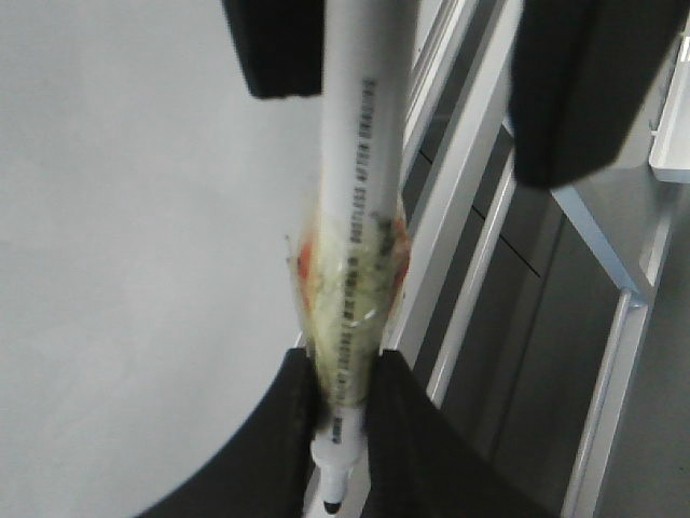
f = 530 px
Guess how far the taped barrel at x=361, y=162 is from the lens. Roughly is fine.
The taped barrel at x=361, y=162 lies at roughly 0.08 metres from the camera.
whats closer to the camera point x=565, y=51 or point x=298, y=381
In the comparison between point x=565, y=51 and point x=298, y=381, the closer to the camera is point x=565, y=51.
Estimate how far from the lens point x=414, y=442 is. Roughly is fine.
Measured from the camera, point x=414, y=442 is 0.08 metres away.
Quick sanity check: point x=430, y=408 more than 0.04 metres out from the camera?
yes
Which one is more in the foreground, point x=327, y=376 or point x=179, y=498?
Between point x=327, y=376 and point x=179, y=498, the lens is nearest to point x=179, y=498.
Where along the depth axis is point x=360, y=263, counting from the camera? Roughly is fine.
Relative to the camera, point x=360, y=263 sits at a depth of 0.09 metres.
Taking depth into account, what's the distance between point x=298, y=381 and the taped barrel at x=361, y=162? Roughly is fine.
The Euclidean distance from point x=298, y=381 to the taped barrel at x=361, y=162 measures 0.04 metres.
